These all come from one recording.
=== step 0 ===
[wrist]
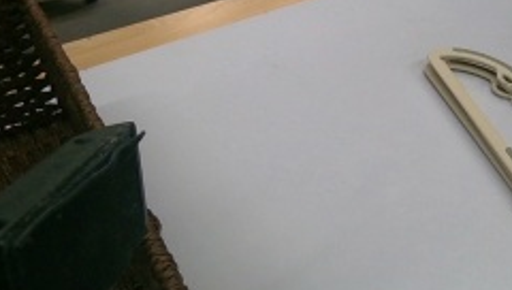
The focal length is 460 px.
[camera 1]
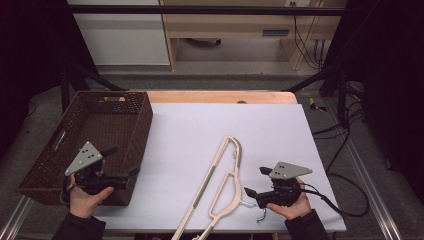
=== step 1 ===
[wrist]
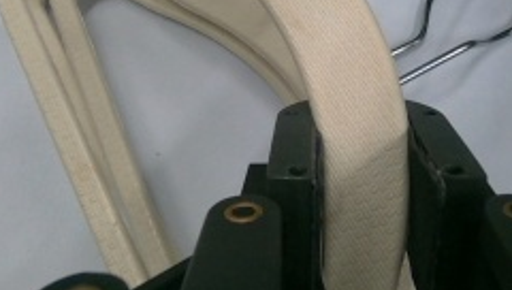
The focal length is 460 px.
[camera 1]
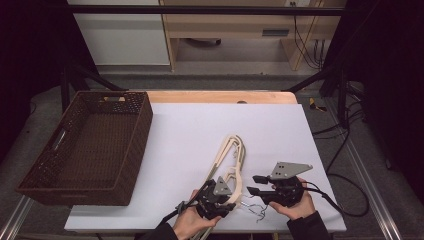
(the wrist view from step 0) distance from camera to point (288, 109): 39.3cm
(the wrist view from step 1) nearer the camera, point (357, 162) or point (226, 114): point (357, 162)
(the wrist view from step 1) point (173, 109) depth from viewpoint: 13.6cm
